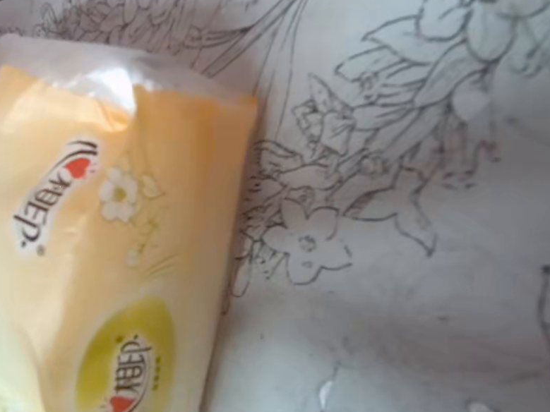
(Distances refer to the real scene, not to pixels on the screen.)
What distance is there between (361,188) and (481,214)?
2.3 cm

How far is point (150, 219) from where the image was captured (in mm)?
99

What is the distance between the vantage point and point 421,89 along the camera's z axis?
0.336 ft

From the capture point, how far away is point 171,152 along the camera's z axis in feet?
0.33

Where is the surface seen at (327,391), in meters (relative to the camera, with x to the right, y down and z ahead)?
(0.011, 0.041, 0.116)

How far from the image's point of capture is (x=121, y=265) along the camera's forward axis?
0.10m

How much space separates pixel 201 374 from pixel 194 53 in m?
0.08

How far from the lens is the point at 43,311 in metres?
0.09

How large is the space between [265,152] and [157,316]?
4.7cm

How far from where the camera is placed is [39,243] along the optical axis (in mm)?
94

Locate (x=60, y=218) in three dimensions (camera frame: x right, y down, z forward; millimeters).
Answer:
(-45, 2, 93)

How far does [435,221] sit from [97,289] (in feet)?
0.23

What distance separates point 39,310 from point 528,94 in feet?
0.33

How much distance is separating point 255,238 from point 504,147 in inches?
2.29

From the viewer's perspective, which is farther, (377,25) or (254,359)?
(254,359)

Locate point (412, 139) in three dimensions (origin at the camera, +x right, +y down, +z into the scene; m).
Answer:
(0.026, -0.012, 0.103)

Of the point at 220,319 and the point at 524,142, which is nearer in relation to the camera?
the point at 524,142

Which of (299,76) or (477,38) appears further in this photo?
(299,76)

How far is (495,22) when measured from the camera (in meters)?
0.10

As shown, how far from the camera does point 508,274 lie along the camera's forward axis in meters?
0.10

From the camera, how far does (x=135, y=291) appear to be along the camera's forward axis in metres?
0.10
